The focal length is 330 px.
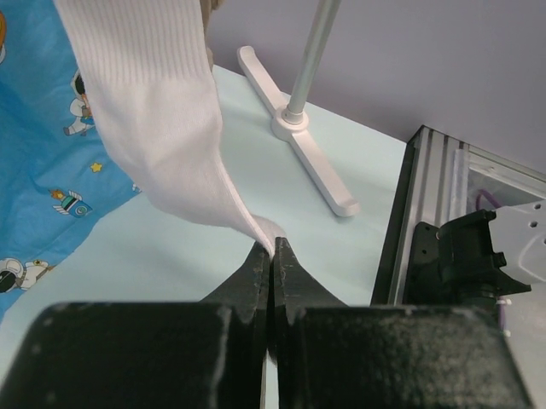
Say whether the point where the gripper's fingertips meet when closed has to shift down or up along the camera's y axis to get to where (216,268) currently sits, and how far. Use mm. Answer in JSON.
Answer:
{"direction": "down", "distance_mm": 63}

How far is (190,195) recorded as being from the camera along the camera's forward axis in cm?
14.6

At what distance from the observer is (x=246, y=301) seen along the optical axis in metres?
0.08

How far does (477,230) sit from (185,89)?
11.98 inches

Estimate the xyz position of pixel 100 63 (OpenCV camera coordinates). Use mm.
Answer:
(-83, -67, 158)

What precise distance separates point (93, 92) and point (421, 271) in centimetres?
41.6

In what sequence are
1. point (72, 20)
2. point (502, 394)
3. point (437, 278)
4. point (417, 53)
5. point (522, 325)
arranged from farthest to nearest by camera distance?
point (417, 53), point (522, 325), point (437, 278), point (72, 20), point (502, 394)

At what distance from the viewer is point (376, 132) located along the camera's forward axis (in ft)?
1.91

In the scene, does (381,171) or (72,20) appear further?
(381,171)

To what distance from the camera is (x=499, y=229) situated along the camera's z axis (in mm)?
309

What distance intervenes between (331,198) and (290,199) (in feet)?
0.19

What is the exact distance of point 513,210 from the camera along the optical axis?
0.31 meters

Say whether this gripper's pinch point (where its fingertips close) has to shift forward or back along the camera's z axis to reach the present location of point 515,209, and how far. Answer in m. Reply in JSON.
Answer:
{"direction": "forward", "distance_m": 0.160}

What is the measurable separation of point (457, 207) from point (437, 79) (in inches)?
8.18

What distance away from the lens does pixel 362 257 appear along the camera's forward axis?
1.488 ft

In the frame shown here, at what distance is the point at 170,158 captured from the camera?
0.509 ft

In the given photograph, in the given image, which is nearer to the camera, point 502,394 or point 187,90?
point 502,394

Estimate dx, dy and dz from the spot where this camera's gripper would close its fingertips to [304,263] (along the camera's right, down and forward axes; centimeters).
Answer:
(4.1, 6.1, 28.5)

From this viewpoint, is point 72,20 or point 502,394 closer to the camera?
point 502,394

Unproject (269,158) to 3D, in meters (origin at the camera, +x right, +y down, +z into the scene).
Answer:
(-0.009, -0.070, 0.513)

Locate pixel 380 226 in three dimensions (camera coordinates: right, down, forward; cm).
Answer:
(15.3, 3.3, 48.4)

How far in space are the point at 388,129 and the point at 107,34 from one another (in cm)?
57.6

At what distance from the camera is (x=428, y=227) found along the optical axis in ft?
1.58

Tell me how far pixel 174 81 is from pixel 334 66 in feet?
1.58

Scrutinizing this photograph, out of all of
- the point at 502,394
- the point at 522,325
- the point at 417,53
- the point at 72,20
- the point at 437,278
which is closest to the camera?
the point at 502,394

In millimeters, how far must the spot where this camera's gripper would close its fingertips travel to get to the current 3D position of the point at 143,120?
85

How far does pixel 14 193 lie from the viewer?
334mm
